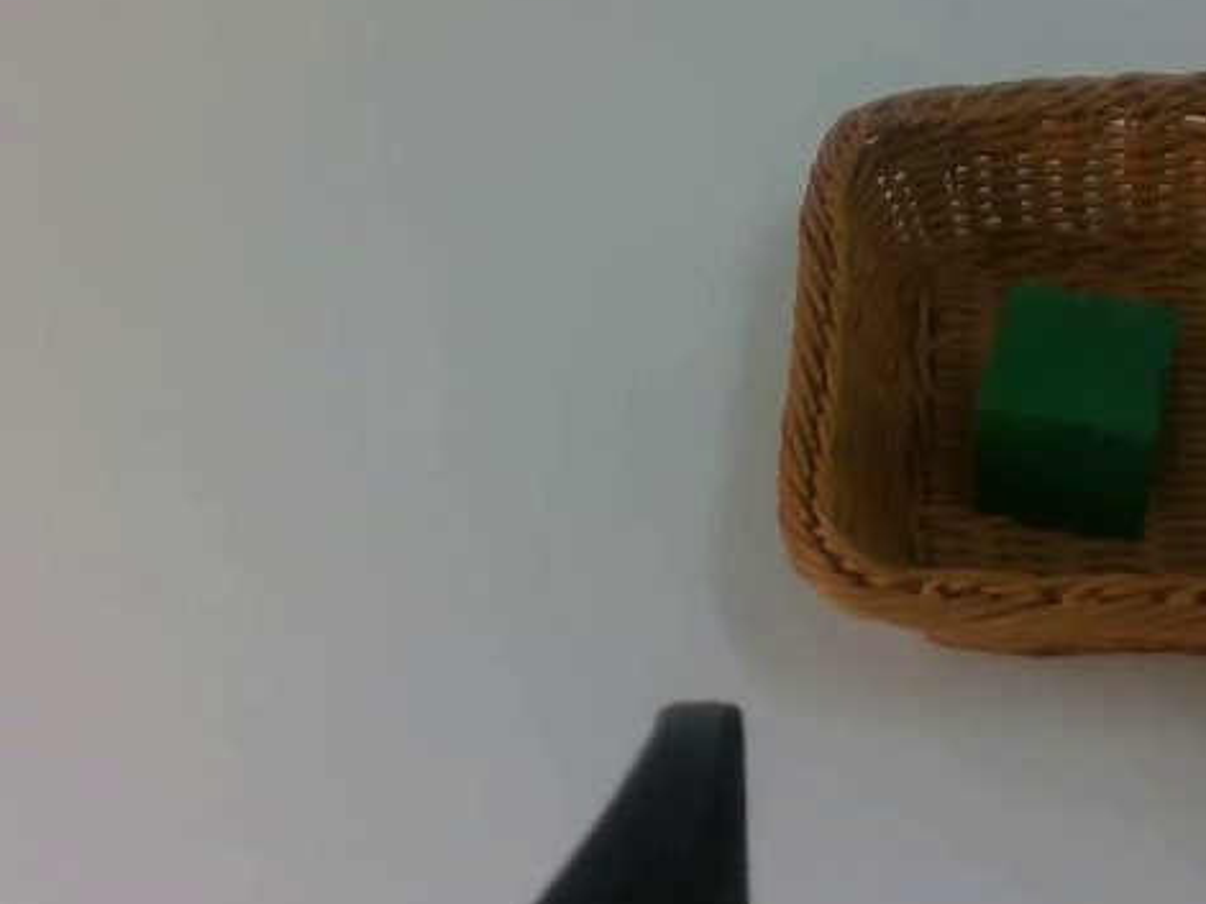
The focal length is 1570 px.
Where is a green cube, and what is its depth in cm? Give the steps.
Position in the image: (1069, 411)
Endpoints: (1051, 526), (1088, 296)
Size in pixels = √((1088 - 1051)² + (526 - 296)²) = 233 px
Actual size ≈ 6.6 cm
Depth = focal length × actual size / size in pixels = 1570 × 6.6 / 233 = 44.5 cm
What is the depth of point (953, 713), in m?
0.432
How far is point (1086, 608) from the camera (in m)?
0.379
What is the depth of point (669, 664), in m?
0.450
